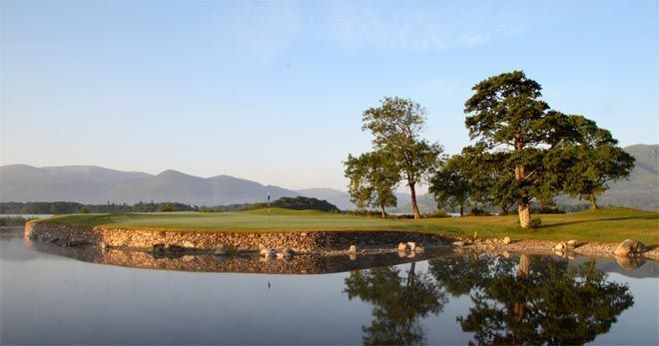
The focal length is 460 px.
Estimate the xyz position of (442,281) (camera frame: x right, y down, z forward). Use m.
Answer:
(4.83, 4.64, 19.59)

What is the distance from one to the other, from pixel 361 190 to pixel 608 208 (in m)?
29.9

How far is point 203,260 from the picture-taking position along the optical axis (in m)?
26.1

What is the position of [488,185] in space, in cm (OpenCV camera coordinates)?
(1372, 112, 3956)

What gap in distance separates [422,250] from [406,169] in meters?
28.5

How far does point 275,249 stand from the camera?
29.4m

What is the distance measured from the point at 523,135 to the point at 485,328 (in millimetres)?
29725

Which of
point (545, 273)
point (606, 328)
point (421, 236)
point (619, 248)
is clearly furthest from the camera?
point (421, 236)

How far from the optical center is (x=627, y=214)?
49344 millimetres

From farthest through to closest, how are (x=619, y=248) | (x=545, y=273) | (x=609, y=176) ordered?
(x=609, y=176) → (x=619, y=248) → (x=545, y=273)

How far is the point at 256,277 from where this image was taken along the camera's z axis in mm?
20625

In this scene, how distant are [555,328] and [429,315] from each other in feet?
11.3

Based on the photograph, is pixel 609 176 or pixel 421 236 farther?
pixel 609 176

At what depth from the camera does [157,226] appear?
33.5 meters

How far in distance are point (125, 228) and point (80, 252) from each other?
3.59 metres

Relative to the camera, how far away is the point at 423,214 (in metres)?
61.4

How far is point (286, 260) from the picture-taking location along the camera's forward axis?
26578mm

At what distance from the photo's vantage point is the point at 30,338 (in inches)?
453

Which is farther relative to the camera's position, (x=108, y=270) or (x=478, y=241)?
(x=478, y=241)

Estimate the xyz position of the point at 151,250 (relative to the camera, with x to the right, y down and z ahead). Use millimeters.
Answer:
(-11840, 5174, 30516)

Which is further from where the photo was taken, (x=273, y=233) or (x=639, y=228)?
(x=639, y=228)

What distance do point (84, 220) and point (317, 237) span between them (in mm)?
22252

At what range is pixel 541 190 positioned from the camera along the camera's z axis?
36469 mm
